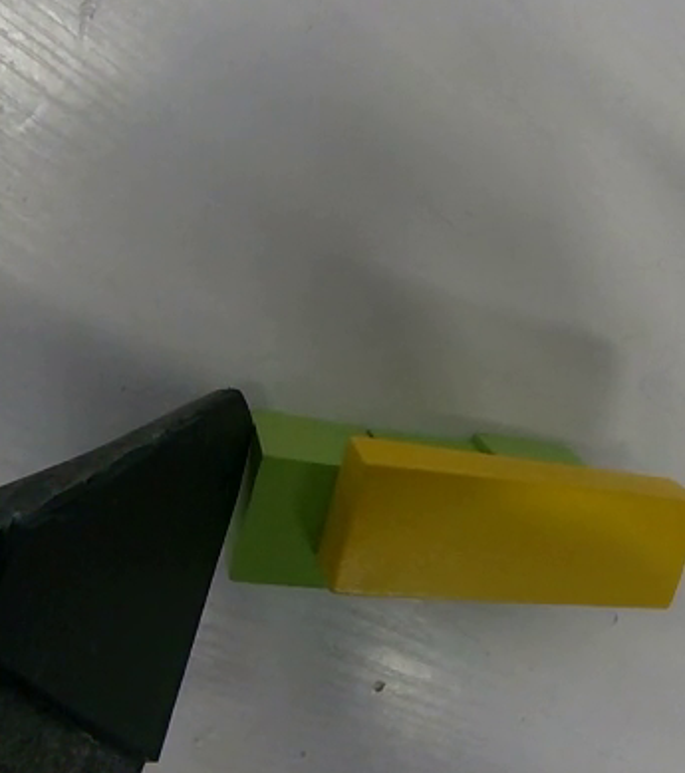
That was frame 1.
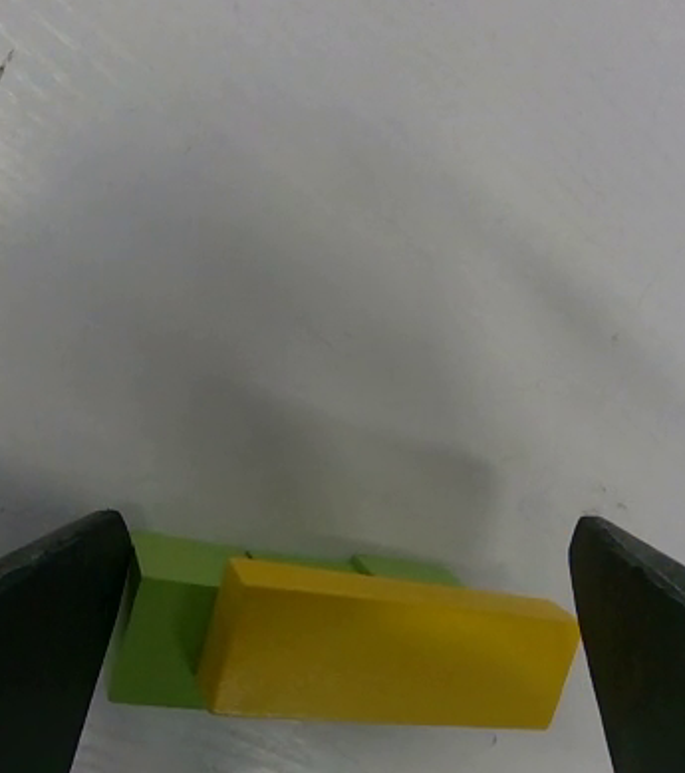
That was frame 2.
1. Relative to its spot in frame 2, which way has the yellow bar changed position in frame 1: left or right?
right
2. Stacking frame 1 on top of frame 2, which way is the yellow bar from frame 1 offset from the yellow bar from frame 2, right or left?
right
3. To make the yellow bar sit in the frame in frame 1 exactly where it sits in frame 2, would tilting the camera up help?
yes
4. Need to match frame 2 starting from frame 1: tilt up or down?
up
